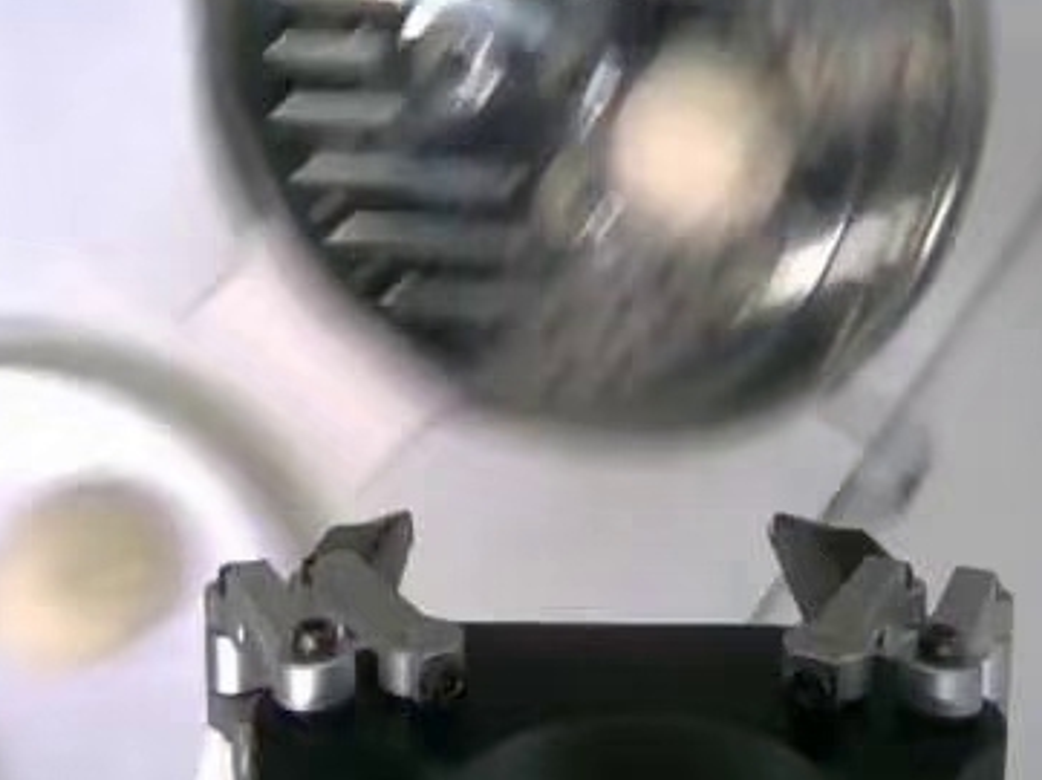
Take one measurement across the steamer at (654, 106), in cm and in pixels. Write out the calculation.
Actual size ≈ 29.2 cm
Opposite edges: (212, 106), (988, 106)
Size in the image = 988 - 212 = 776 px
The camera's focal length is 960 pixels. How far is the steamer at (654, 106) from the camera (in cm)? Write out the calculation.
Depth = focal length * actual size / size in the image = 960 * 29.2 / 776 = 36.1 cm
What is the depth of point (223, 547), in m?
0.465
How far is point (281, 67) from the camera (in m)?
0.355
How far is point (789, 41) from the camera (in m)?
0.415
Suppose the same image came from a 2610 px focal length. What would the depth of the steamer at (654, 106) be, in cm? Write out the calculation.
Depth = focal length * actual size / size in the image = 2610 * 29.2 / 776 = 98.2 cm
